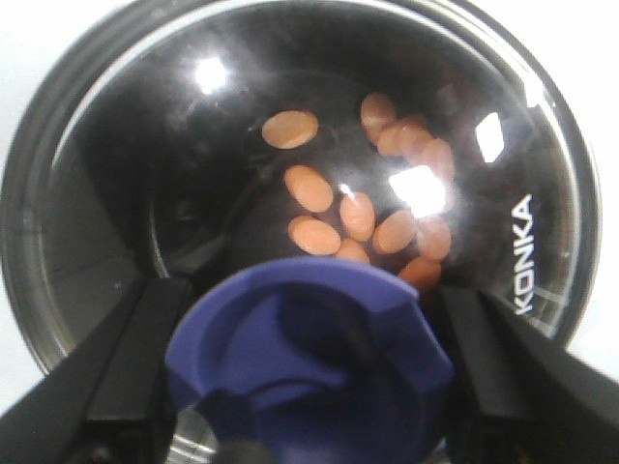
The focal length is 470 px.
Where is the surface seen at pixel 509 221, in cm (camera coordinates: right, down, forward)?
(5.6, 0.3, 13.5)

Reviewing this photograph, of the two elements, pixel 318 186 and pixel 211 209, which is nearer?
pixel 318 186

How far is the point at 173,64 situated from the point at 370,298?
8.7 cm

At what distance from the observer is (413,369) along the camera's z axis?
0.080 meters

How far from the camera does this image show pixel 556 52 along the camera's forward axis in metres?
0.232

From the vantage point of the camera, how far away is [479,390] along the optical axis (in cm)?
7.6

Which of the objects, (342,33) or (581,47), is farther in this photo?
(581,47)

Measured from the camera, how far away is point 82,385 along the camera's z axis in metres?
0.072

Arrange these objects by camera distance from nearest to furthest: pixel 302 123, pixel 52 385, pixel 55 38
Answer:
pixel 52 385 < pixel 302 123 < pixel 55 38

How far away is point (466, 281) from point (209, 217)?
0.411ft

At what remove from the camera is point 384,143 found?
0.169 m

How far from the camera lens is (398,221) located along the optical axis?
0.177m

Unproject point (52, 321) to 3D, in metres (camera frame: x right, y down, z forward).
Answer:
(-0.068, 0.029, 0.125)

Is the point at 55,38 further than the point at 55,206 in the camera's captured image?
Yes

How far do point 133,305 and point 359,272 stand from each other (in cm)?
4.4

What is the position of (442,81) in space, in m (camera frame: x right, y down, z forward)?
(0.036, -0.035, 0.129)

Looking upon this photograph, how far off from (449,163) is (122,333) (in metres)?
0.108

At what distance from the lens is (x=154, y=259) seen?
0.227 meters

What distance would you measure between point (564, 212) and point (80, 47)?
0.128 metres

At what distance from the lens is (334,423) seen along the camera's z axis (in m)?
0.085

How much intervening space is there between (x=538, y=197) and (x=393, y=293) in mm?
74

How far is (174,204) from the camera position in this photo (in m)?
0.217

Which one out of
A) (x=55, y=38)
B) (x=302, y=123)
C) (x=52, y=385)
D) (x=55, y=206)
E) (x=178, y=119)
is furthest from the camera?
(x=55, y=38)
